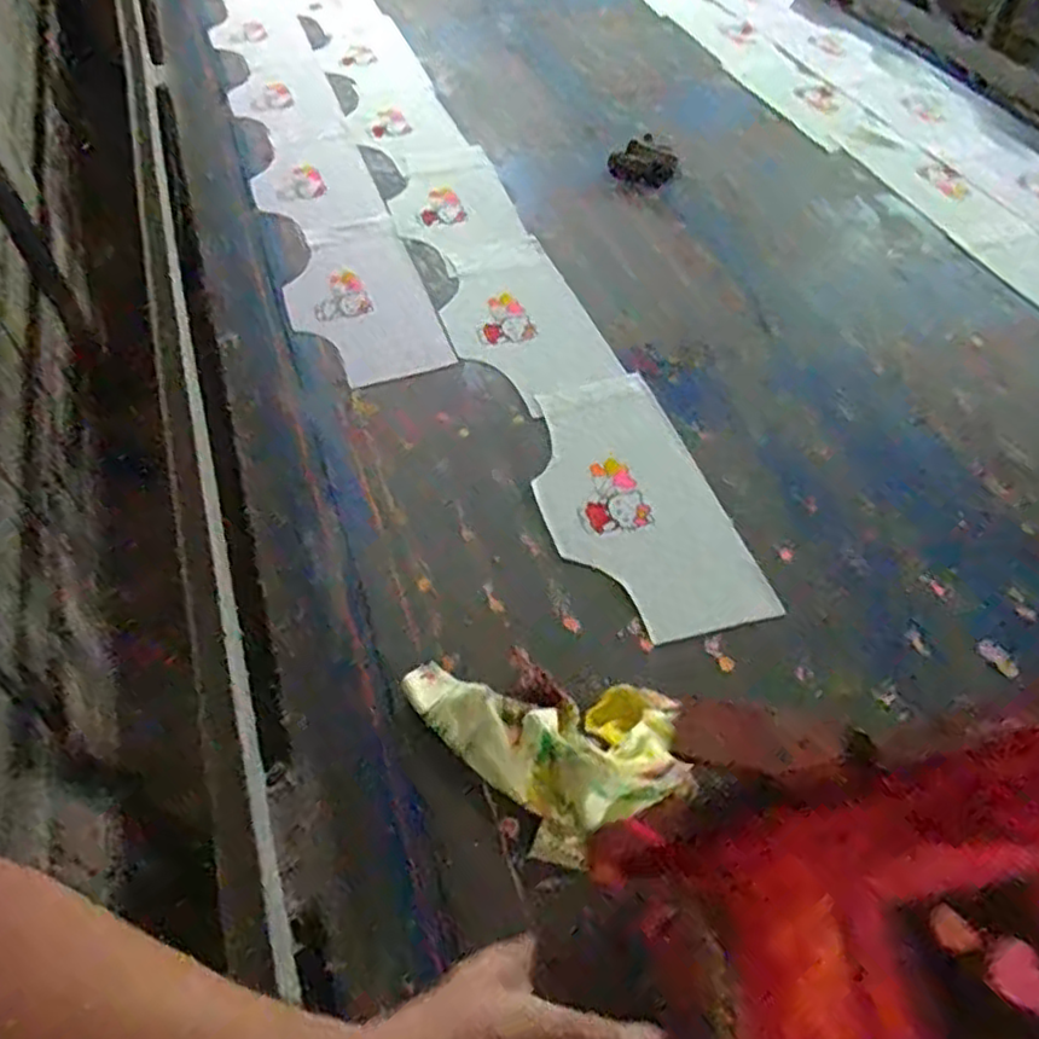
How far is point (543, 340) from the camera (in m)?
0.880
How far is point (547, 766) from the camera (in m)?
0.531
